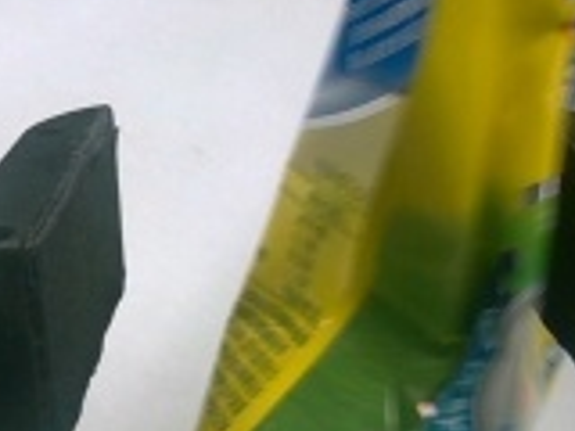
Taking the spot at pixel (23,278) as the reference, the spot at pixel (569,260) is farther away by 2.4 centimeters.
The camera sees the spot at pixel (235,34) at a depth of 44.7 centimeters.
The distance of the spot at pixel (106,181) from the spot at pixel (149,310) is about 19.0 centimeters.
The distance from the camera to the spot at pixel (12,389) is 7.9 centimeters.
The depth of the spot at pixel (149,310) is 28.2 centimeters.
